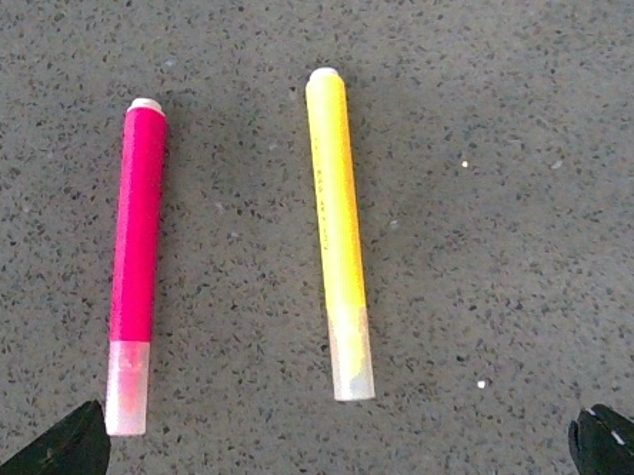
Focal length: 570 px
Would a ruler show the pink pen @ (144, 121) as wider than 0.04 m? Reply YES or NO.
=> NO.
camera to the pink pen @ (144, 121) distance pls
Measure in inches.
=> ~8.6 in.
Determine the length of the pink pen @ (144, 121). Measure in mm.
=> ~128 mm.
